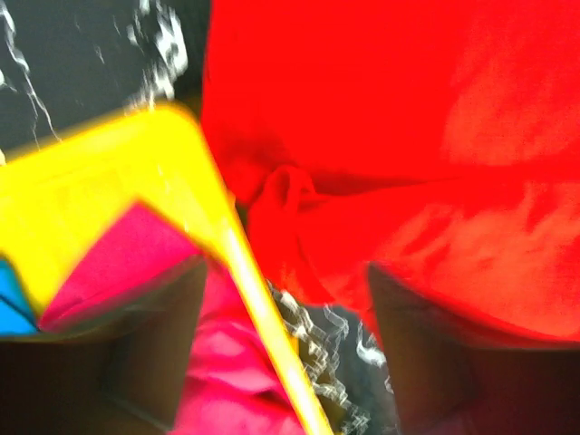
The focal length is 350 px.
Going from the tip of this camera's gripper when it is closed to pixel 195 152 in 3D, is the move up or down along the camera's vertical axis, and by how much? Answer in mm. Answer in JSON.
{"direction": "up", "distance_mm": 51}

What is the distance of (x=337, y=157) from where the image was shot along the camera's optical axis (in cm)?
23.1

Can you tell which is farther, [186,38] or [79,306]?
[79,306]

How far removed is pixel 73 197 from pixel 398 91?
22.0 cm

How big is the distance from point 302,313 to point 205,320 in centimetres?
8.0

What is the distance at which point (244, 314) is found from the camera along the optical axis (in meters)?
0.242

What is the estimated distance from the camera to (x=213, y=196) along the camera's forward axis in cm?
17.3

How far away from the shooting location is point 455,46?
208 mm

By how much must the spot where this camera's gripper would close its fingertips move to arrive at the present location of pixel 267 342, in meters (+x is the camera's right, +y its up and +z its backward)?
(-0.012, -0.052, -0.058)

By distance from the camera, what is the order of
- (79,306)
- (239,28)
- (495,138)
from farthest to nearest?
(79,306), (495,138), (239,28)

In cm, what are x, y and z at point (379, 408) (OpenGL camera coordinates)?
(8.1, -17.3, -32.3)

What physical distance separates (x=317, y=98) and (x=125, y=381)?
7.27 inches

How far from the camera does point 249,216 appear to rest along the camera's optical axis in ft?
0.789

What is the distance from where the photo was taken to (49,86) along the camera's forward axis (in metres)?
0.208

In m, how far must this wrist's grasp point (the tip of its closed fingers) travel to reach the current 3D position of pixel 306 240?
0.101

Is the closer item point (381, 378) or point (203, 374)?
point (203, 374)

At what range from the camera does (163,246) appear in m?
0.243

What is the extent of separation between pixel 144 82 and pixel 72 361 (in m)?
0.190

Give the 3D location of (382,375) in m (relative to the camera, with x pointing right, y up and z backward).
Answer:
(0.080, -0.136, -0.308)

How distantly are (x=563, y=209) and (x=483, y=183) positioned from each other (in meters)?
0.065

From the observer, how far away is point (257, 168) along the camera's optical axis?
0.764 feet

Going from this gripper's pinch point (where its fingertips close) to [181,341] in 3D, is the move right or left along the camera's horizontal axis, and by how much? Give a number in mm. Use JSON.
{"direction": "left", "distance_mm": 36}

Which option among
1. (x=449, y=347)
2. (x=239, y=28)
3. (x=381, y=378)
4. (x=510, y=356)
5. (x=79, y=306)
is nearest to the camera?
(x=510, y=356)

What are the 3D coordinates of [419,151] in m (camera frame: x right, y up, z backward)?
(0.084, 0.046, -0.233)

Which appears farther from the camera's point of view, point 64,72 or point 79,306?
point 79,306

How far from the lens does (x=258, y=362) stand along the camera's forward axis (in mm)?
244

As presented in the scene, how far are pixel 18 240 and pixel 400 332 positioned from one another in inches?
10.17
